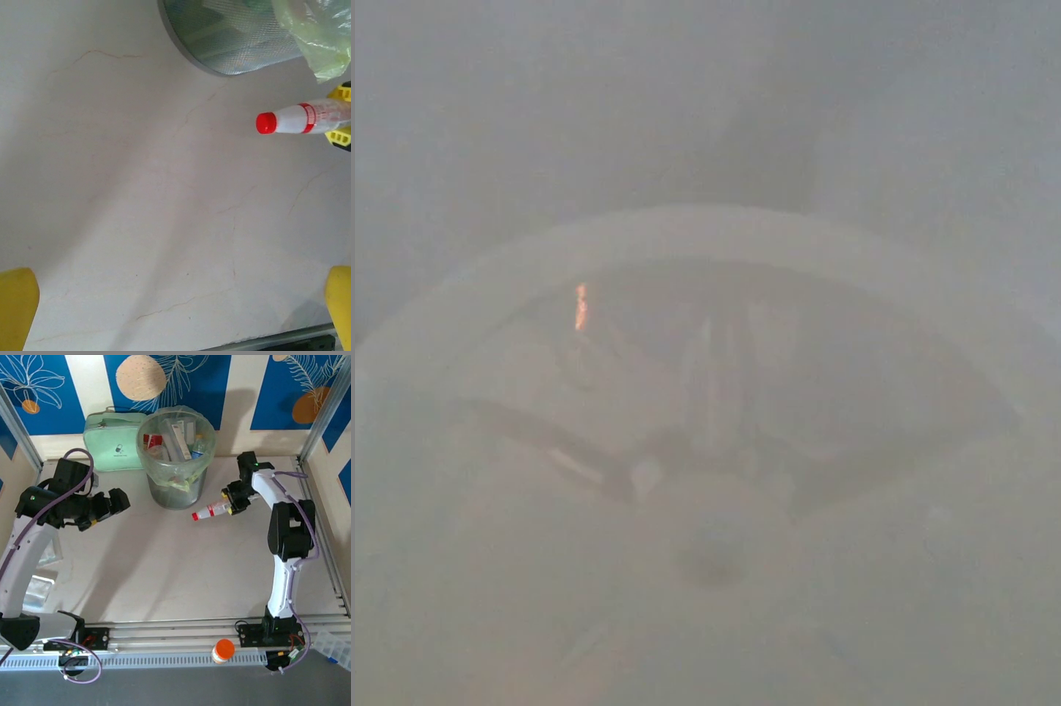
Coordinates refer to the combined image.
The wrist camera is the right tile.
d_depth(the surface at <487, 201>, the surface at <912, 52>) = 1.6 inches
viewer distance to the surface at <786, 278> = 5.1 inches
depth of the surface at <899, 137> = 4.0 inches
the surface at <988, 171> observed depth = 4.0 inches
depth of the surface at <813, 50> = 3.9 inches
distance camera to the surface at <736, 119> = 4.3 inches
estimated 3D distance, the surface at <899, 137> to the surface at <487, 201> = 3.6 inches
